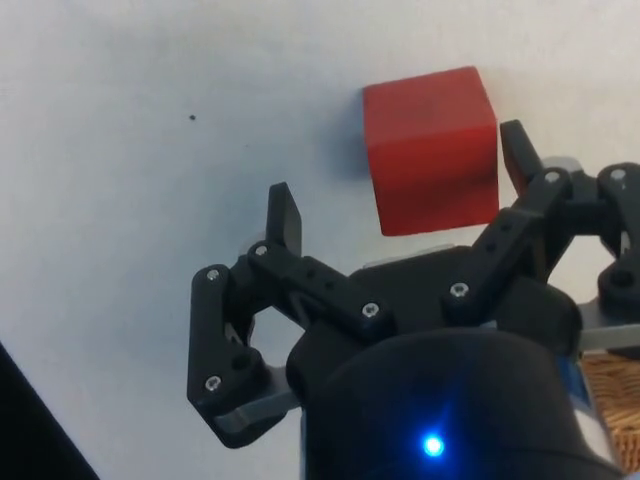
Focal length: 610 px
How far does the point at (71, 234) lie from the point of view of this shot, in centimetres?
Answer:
Maybe 33.1 cm.
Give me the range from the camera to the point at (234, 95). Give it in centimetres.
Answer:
The point at (234, 95) sits about 27.4 cm away.
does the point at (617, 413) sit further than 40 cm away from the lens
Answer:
No.
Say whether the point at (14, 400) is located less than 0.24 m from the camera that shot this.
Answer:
No.
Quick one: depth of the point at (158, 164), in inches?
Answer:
Looks like 11.8 in.
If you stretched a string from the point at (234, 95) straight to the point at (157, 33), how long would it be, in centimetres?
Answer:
They're about 4.0 cm apart.
